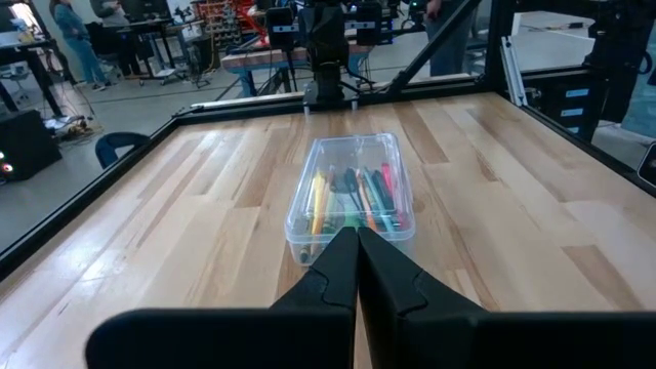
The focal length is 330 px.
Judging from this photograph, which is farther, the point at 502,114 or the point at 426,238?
the point at 502,114

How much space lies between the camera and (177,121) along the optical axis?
812 millimetres

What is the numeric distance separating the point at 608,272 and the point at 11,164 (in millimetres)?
3932

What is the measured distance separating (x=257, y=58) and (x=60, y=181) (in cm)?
223.8

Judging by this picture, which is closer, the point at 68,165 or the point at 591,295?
the point at 591,295

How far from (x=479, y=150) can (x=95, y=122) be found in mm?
4161

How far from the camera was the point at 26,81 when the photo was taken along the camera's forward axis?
146.97 inches

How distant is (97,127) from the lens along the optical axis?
3.464m

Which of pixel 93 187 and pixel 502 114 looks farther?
pixel 502 114

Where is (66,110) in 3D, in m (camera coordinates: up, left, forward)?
(0.912, 3.102, 3.850)

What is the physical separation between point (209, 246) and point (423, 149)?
1.204 ft

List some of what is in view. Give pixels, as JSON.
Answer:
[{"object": "yellow-orange pencil", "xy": [316, 198]}]

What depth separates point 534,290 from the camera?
297mm

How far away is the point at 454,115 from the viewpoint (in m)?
0.673

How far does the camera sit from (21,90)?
3702 millimetres

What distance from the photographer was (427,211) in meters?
0.416

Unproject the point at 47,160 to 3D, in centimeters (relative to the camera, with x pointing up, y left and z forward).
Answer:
(26.1, 268.1, 311.0)

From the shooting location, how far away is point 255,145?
2.143ft
